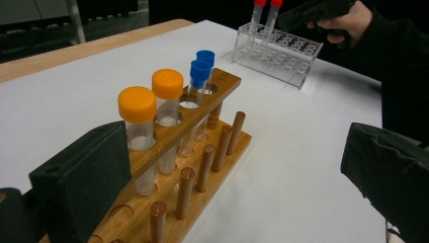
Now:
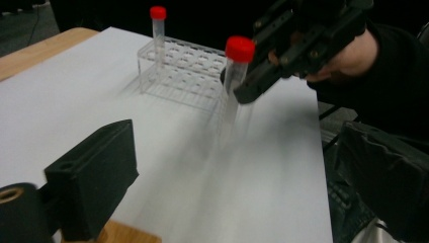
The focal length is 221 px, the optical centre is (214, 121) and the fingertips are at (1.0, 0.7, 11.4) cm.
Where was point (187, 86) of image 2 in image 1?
[271, 59]
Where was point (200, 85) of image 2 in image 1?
[283, 59]
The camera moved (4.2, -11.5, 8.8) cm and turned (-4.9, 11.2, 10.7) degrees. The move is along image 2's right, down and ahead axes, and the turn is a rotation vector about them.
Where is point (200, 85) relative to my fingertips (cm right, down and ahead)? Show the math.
Match in image 1: (283, 59)
Lens distortion: small
With the camera's turn undone = (283, 59) rotated by (4.9, -11.2, -10.7) degrees = (225, 33)
Parallax in y = 33 - 85 = -52 px
Pixels from centre = 33 - 121 = -88 px
Depth = (focal length * move down - pixels from centre * move ahead) / parallax = (221 * (-11.5) - (-88) * 8.8) / (-52) = (-2541.5 - (-774.4)) / (-52) = -1767.1 / (-52) = 34.0 cm
Right of the camera = (x - centre x) * depth / focal length = (200 - 214) * 34.0 / 221 = -2.2 cm
Down from the camera = (y - centre y) * depth / focal length = (85 - 121) * 34.0 / 221 = -5.5 cm
From the fingertips = (right, down, depth) - fingertips = (-2.2, -5.5, 34.0) - (1.0, 0.7, 11.4) = (-3.2, -6.2, 22.6) cm
Would closing now pinch that exact spot? no
